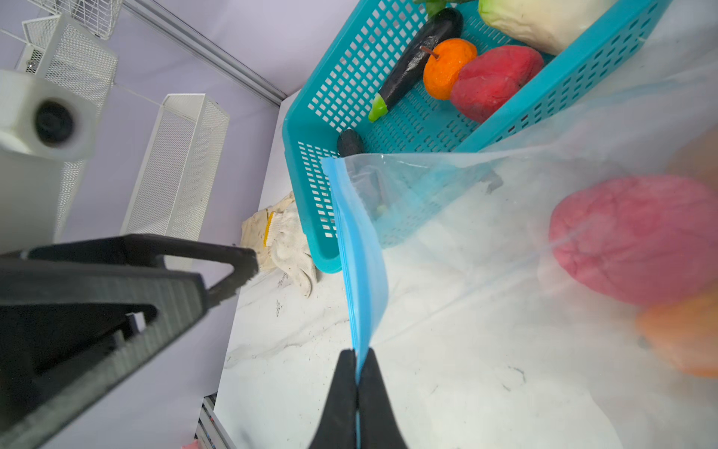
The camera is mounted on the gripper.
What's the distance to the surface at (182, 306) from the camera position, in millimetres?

91 millimetres

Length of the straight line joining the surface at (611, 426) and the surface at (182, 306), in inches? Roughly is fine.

10 inches

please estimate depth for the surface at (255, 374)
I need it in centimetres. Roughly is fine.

47 centimetres

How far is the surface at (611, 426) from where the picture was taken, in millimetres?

168 millimetres

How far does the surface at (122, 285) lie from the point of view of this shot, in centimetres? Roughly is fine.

9 centimetres

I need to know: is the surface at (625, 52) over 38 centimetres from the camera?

no

